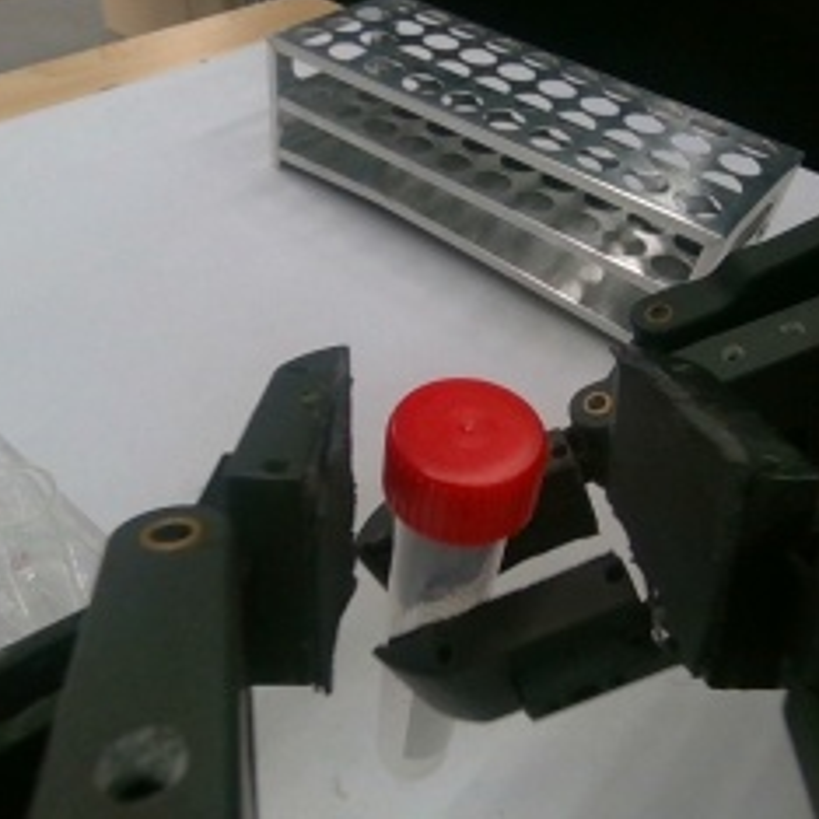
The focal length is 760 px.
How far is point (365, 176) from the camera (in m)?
0.395
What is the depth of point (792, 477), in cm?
7.0
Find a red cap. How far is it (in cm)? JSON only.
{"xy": [463, 435], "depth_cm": 10.2}
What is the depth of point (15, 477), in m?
0.183
